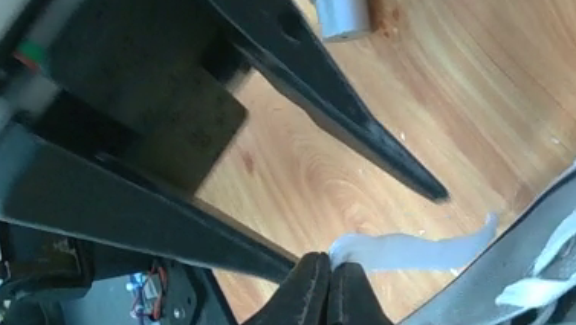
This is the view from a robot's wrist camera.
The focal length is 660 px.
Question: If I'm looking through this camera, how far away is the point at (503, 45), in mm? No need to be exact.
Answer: 262

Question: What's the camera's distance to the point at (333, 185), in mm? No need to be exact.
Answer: 375

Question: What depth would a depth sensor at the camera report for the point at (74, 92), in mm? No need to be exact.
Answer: 172

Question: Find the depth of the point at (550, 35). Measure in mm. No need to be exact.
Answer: 242

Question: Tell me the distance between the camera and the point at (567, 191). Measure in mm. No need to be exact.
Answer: 202

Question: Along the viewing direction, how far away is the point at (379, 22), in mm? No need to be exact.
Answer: 328

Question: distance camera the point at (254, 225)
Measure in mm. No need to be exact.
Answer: 463

